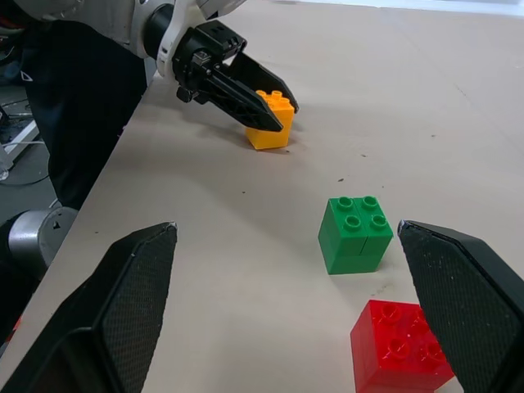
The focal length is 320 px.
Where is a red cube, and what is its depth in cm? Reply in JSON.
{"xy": [399, 358], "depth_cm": 10.2}
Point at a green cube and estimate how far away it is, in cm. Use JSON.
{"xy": [355, 233], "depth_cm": 15.3}
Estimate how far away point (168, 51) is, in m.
0.206
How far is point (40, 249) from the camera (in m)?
0.286
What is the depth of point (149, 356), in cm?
7.3
